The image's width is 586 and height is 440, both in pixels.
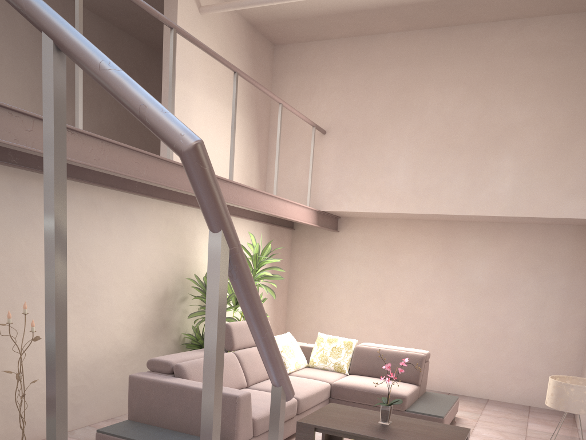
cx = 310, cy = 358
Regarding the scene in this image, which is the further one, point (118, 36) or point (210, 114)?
point (118, 36)

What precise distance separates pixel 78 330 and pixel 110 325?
36cm

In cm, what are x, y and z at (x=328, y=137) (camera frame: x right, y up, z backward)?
(22, 277, -650)

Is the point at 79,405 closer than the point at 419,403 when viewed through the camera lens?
Yes

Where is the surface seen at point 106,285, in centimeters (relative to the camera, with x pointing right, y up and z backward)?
(-177, 64, -452)

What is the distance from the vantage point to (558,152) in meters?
5.50

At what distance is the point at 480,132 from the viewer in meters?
5.78

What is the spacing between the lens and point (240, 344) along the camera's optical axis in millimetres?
4868

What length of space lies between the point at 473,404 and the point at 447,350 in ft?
2.81

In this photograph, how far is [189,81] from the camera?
5270 millimetres

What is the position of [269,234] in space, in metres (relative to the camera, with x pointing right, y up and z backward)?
(-0.55, 1.67, -7.00)

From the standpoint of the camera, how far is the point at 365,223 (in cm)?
714

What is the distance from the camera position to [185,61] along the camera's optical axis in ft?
17.0

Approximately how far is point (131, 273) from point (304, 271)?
327 centimetres

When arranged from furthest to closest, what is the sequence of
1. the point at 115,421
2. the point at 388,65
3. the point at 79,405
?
the point at 388,65 > the point at 115,421 > the point at 79,405

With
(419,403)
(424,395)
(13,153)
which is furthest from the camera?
(424,395)

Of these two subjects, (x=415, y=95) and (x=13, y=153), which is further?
(x=415, y=95)

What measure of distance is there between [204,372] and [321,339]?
4.91 meters

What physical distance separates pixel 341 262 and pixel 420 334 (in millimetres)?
1515

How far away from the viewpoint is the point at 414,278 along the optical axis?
696cm

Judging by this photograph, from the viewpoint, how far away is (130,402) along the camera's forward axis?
158 inches

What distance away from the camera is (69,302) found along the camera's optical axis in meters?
4.18

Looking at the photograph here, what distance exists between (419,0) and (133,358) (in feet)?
15.1
